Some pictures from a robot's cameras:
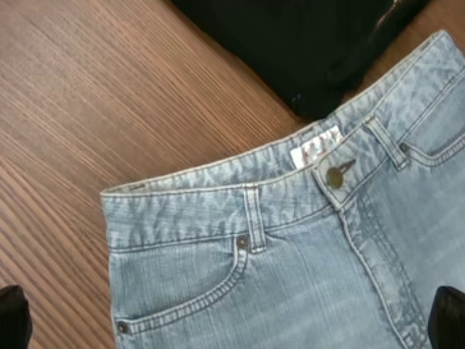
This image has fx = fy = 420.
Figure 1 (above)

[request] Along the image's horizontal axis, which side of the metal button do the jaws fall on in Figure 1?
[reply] left
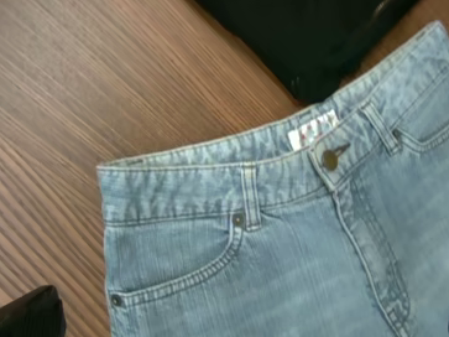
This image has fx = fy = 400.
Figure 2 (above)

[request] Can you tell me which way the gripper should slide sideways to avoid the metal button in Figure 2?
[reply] left
